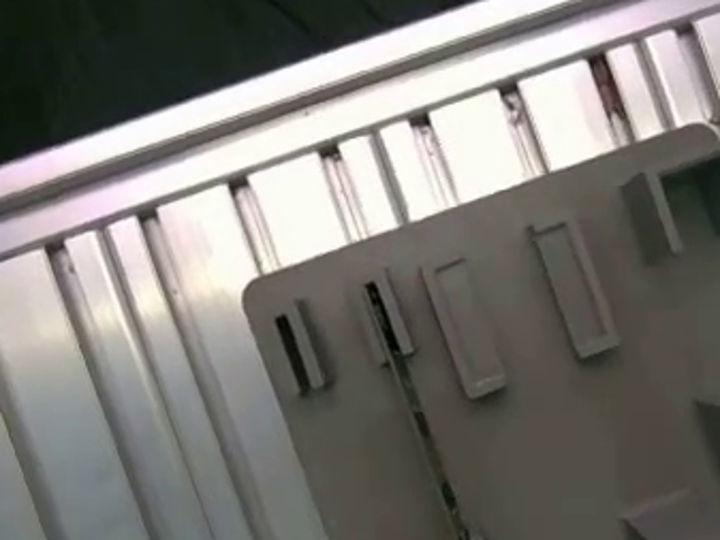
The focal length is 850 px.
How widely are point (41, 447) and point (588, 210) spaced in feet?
0.804

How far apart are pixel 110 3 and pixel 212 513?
1.026 meters

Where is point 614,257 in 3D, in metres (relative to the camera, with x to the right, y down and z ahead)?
(0.104, -0.005, 0.339)

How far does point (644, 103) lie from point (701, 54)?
0.110ft

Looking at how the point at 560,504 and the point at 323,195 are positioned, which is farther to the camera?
the point at 323,195

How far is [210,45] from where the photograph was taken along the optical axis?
3.959 ft

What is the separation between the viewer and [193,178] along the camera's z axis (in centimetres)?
36.1

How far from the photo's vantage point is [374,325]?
0.321m

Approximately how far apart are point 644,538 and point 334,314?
0.149 meters

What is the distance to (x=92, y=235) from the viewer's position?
364mm

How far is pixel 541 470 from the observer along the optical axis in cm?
33.5

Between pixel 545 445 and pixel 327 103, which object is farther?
pixel 327 103

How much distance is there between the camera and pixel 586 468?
334mm

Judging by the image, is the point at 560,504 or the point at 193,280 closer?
the point at 560,504

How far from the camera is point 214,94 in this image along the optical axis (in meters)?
0.363

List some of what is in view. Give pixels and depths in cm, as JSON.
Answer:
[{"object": "plate", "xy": [428, 462], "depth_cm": 33.7}]

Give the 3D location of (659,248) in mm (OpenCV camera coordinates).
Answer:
(115, -8, 316)

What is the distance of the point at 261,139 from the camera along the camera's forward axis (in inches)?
14.17
